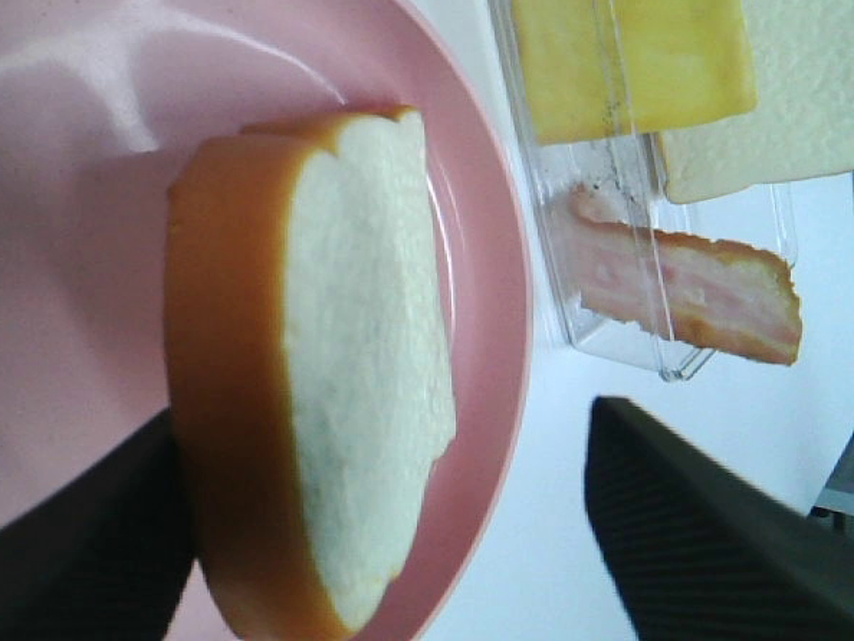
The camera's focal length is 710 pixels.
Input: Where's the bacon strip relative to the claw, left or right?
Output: right
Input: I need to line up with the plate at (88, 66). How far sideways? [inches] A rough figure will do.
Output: left 3 inches
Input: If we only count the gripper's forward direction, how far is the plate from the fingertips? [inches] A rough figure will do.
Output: approximately 3 inches
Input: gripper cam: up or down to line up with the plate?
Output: up
